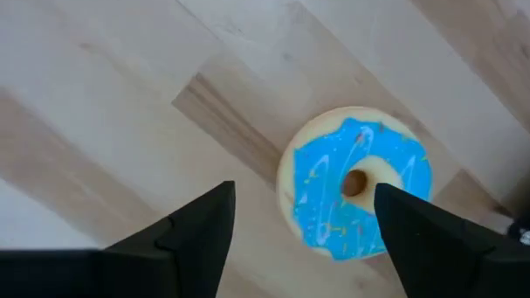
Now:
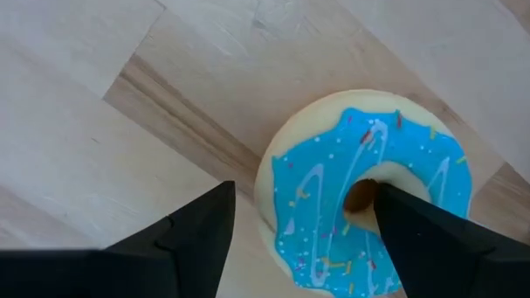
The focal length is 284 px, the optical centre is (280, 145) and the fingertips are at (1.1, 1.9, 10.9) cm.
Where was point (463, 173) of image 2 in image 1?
[424, 168]
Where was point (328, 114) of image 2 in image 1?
[334, 120]
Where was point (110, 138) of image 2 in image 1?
[173, 132]
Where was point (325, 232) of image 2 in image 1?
[328, 203]
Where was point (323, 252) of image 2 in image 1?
[326, 219]
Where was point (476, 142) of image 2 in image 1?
[440, 150]
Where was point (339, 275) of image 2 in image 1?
[336, 237]
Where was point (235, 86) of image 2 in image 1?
[266, 99]
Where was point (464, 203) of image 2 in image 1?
[426, 188]
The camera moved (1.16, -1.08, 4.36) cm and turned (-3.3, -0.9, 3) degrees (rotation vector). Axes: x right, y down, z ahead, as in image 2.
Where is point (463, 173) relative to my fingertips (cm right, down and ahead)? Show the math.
Match in image 1: (424, 168)
Lens distortion: small
Corrected for the turn = (424, 168) rotated by (3.3, 0.9, -3) degrees = (430, 144)
Disparity in x = 430 - 463 = -33 px
Pixels from centre = 430 - 280 = 150 px
Depth = (focal length × move right - pixels from centre × move ahead) / disparity = (284 × 1.16 - 150 × 4.36) / (-33) = (329.44 - 654) / (-33) = -324.56 / (-33) = 9.8 cm
Right of the camera = (x - centre x) × depth / focal length = (463 - 280) × 9.8 / 284 = 6.3 cm
Down from the camera = (y - centre y) × depth / focal length = (173 - 145) × 9.8 / 284 = 1.0 cm
From the fingertips = (right, down, depth) - fingertips = (6.3, 1.0, 9.8) - (1.1, 1.9, 10.9) = (5.2, -0.9, -1.1) cm
Would the fingertips close on that exact spot? no
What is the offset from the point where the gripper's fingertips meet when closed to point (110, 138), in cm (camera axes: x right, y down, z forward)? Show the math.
Match in image 1: (173, 132)
Lens distortion: small
Corrected for the turn = (173, 132) rotated by (3.3, 0.9, -3) degrees = (177, 121)
Disparity in x = 177 - 110 = 67 px
Pixels from centre = 177 - 280 = -103 px
Depth = (focal length × move right - pixels from centre × move ahead) / disparity = (284 × 1.16 - (-103) × 4.36) / 67 = (329.44 - (-449.08)) / 67 = 778.52 / 67 = 11.6 cm
Right of the camera = (x - centre x) × depth / focal length = (110 - 280) × 11.6 / 284 = -6.9 cm
Down from the camera = (y - centre y) × depth / focal length = (138 - 145) × 11.6 / 284 = -0.3 cm
From the fingertips = (right, down, depth) - fingertips = (-6.9, -0.3, 11.6) - (1.1, 1.9, 10.9) = (-8.0, -2.2, 0.7) cm
Would the fingertips close on that exact spot? no
